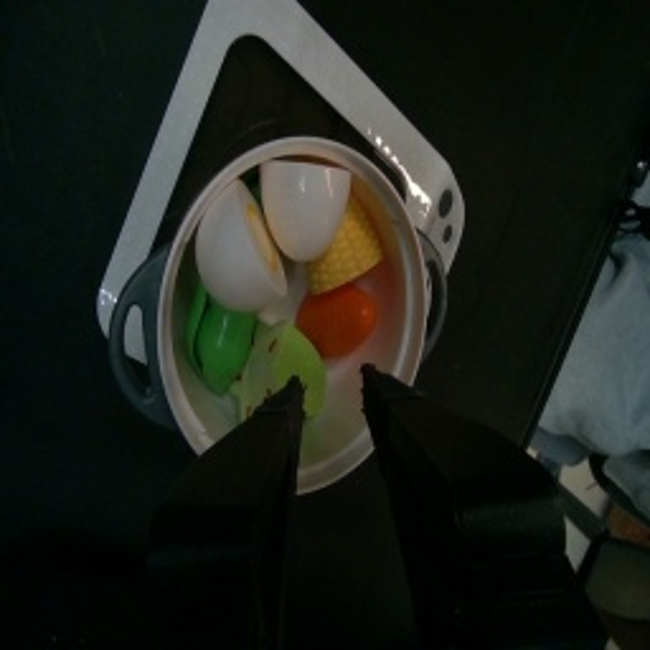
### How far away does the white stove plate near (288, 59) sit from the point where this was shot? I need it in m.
Maybe 0.206m.

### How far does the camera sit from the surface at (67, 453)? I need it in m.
Depth: 0.231m.

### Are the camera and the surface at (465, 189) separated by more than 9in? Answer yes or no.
yes

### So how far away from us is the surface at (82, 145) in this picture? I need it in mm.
I'd say 200mm.

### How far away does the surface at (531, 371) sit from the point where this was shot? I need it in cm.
Somewhere near 34.1cm.

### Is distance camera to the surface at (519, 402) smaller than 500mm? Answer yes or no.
yes

